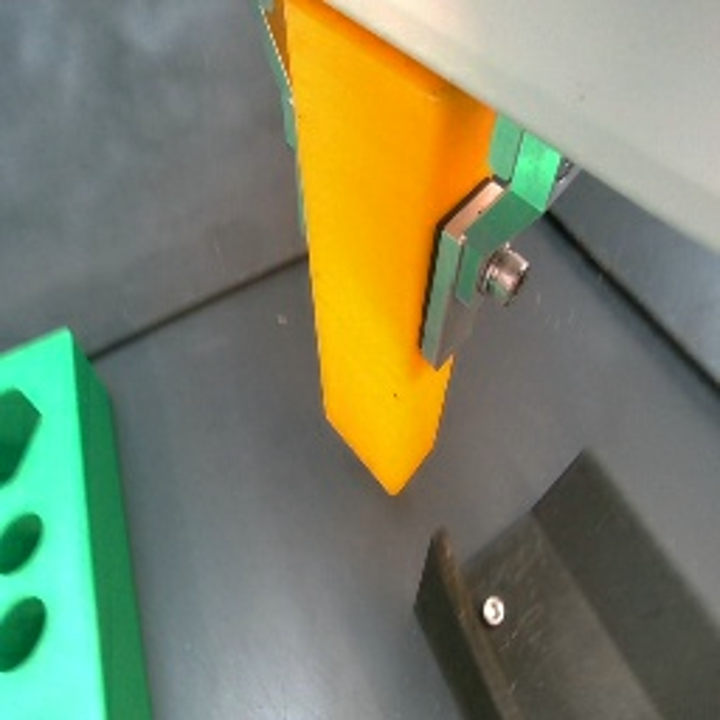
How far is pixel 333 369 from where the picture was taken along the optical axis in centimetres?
18.9

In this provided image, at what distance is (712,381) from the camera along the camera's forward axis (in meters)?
0.281

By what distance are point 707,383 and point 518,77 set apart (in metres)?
0.305

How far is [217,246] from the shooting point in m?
0.321

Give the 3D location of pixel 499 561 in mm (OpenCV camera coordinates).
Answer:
(77, 78, 230)

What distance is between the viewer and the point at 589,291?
328mm

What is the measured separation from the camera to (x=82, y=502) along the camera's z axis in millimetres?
204

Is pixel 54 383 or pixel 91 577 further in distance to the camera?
pixel 54 383

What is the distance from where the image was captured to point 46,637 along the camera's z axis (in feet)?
0.581

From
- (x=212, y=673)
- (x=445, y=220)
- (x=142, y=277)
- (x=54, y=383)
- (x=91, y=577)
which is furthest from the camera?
(x=142, y=277)

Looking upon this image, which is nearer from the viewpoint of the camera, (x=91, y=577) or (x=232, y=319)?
(x=91, y=577)

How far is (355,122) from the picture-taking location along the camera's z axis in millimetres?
107

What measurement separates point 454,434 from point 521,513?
2.02 inches

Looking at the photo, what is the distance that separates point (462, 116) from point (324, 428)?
0.653ft

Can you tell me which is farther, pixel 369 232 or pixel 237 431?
pixel 237 431

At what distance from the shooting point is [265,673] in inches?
8.41

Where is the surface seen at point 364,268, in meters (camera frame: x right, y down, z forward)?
(0.004, -0.022, 0.135)

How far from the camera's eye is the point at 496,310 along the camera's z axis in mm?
320

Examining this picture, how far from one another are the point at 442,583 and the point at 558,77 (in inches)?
5.70

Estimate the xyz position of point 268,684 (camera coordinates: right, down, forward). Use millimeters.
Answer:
(-40, 117, 211)

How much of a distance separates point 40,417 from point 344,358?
0.633 ft

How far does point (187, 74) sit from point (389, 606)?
288mm

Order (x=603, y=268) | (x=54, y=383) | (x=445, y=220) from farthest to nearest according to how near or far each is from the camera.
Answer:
(x=603, y=268)
(x=54, y=383)
(x=445, y=220)
